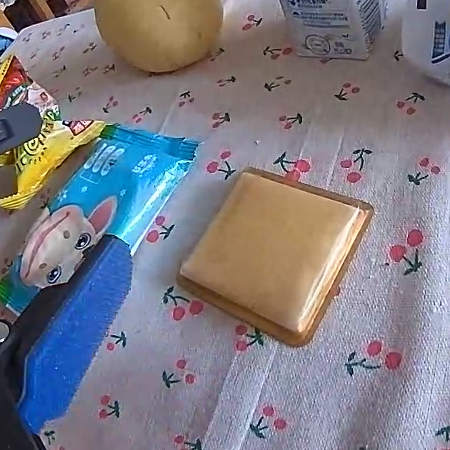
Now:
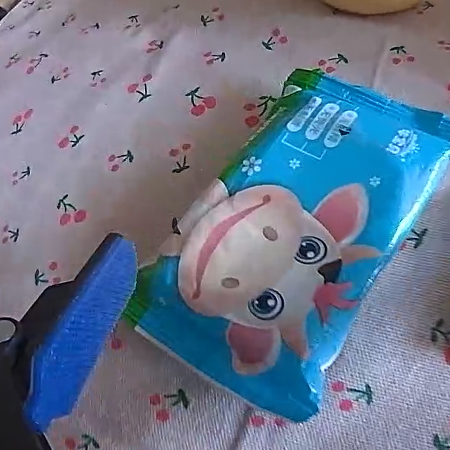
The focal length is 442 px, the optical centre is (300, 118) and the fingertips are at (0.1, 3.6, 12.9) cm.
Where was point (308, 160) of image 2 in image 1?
[91, 185]
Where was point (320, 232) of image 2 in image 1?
[89, 229]
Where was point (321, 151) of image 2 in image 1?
[98, 178]
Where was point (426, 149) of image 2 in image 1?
[159, 166]
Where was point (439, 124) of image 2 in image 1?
[180, 146]
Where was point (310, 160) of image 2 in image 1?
[92, 185]
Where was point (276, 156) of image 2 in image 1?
[76, 186]
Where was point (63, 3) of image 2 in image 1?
out of view
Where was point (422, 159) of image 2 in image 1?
[153, 173]
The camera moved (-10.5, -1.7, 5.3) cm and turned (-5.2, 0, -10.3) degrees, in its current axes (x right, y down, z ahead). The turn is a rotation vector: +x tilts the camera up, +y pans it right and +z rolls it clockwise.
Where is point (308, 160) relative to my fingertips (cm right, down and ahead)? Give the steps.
Match in image 1: (91, 185)
Lens distortion: too large to triangulate
Estimated depth ~ 14.1 cm
Right of the camera = (x - centre x) * depth / focal length = (308 - 300) * 14.1 / 442 = 0.3 cm
Down from the camera = (y - centre y) * depth / focal length = (160 - 118) * 14.1 / 442 = 1.3 cm
Offset = (right, down, depth) - fingertips = (0.3, 1.3, 14.1) - (0.1, 3.6, 12.9) = (0.2, -2.3, 1.2) cm
Between the fingers? no
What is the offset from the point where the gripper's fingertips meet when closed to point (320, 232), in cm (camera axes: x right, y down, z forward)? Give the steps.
Match in image 1: (89, 229)
Lens distortion: too large to triangulate
Estimated depth ~ 12.5 cm
Right of the camera = (x - centre x) * depth / focal length = (320 - 300) * 12.5 / 442 = 0.6 cm
Down from the camera = (y - centre y) * depth / focal length = (232 - 118) * 12.5 / 442 = 3.2 cm
Offset = (right, down, depth) - fingertips = (0.6, 3.2, 12.5) - (0.1, 3.6, 12.9) = (0.5, -0.4, -0.4) cm
Between the fingers? yes
